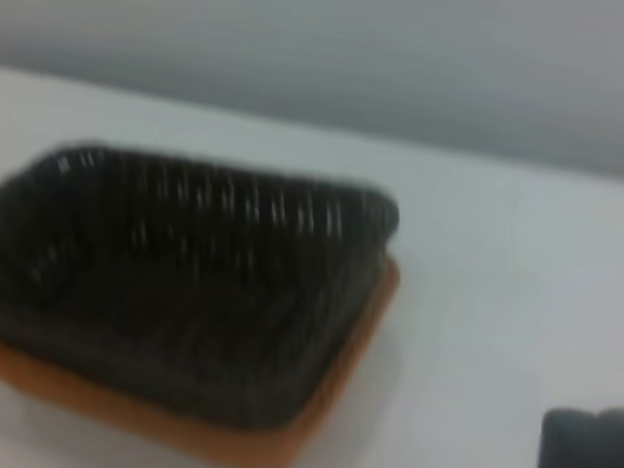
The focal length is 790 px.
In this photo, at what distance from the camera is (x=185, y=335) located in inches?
22.20

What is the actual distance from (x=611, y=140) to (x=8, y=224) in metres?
0.56

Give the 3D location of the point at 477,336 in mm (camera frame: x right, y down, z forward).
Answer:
(122, 76, 587)

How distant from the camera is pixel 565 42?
736 mm

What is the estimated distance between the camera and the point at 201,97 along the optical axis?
919 mm

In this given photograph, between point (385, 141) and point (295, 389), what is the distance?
0.43m

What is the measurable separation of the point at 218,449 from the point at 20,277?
22.9 cm

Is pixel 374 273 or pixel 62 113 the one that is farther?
pixel 62 113

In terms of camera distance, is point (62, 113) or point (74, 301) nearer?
point (74, 301)

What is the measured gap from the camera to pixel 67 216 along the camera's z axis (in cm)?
62.0

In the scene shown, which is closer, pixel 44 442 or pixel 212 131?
pixel 44 442

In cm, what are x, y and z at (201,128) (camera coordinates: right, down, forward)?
(-11.6, -11.1, 82.6)

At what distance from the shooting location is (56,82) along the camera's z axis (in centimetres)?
90.6

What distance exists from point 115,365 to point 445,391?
0.24 meters

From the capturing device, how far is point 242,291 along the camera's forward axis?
1.962 feet

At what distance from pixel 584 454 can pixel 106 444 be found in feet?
1.53

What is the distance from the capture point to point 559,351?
1.890 ft

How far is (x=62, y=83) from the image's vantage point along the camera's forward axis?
0.90m

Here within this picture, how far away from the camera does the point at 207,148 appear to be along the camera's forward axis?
79.8 cm

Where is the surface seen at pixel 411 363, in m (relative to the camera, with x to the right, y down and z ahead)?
(0.071, 0.094, 0.569)

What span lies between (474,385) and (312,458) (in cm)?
12.7
